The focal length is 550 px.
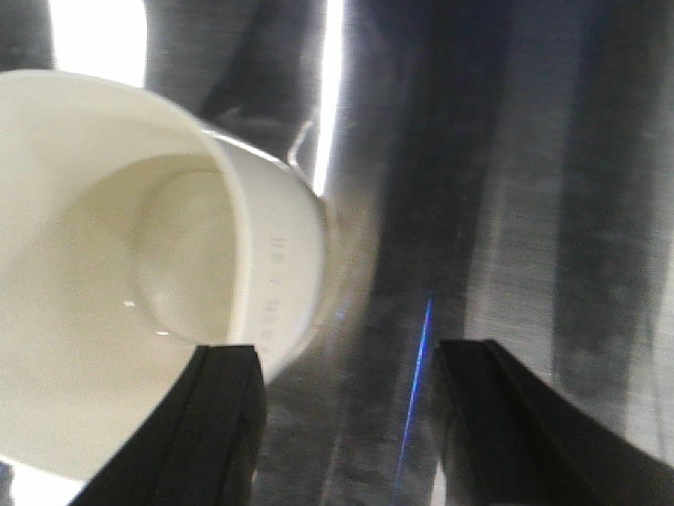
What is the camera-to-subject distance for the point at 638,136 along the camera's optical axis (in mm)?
236

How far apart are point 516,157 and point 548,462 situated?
19.5 centimetres

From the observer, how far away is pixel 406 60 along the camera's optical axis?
10.27 inches

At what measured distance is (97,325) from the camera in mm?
254

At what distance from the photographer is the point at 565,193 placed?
0.799 feet

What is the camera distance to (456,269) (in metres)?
0.252

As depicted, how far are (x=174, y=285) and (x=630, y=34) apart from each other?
250mm

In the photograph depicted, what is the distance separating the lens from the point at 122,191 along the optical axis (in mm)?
257

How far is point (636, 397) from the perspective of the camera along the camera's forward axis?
237mm

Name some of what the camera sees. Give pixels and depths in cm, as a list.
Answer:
- white bin [115, 273]: 28.3 cm

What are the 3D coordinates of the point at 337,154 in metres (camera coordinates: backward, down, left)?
(-0.270, -0.049, 0.000)

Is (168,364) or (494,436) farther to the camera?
(168,364)

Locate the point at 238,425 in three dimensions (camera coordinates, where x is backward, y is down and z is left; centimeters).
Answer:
(-8.5, 2.6, 1.5)

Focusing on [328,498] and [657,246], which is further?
[328,498]

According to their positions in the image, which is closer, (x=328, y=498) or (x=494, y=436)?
(x=494, y=436)

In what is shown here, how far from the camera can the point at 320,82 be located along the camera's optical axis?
10.69 inches

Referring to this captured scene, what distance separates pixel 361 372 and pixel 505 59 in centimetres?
16.0

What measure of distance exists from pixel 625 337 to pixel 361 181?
13.5cm
